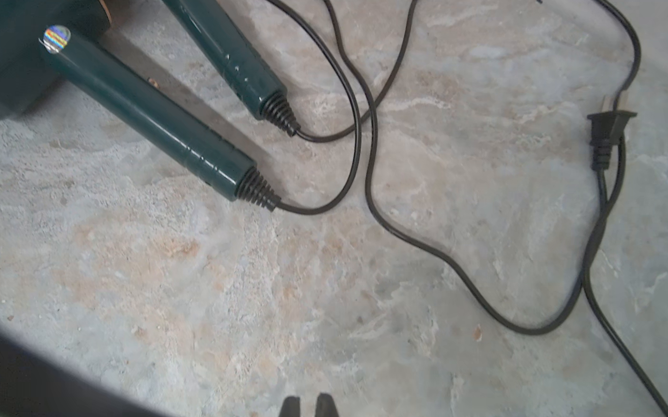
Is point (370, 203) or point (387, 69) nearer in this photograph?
point (370, 203)

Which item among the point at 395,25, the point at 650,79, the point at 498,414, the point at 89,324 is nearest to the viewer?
the point at 89,324

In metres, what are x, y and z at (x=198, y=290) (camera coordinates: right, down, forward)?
(-0.099, 0.056, 0.221)

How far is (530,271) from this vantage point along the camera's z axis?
0.866ft

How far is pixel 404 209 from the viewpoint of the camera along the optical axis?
264 millimetres

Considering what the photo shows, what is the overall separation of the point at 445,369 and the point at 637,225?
206mm

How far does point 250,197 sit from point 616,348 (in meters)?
0.294

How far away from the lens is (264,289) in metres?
0.228

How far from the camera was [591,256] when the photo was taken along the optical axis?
0.272 meters

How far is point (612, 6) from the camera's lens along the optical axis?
0.350 meters

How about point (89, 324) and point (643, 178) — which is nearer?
point (89, 324)

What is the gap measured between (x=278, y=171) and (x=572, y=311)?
0.818 ft

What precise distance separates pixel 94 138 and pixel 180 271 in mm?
126

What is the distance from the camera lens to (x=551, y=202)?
286 mm

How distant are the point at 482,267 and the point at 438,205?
0.056 m

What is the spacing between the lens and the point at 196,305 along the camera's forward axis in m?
0.218

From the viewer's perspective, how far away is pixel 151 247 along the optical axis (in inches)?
8.88

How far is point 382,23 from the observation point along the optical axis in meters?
0.320

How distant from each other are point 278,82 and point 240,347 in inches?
7.31

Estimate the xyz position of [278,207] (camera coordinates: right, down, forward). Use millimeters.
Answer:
(-42, 0, 237)

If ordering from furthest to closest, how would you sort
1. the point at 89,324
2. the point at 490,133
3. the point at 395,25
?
the point at 395,25, the point at 490,133, the point at 89,324

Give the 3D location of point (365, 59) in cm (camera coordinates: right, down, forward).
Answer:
(2.7, -12.6, 30.4)

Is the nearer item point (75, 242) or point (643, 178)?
point (75, 242)
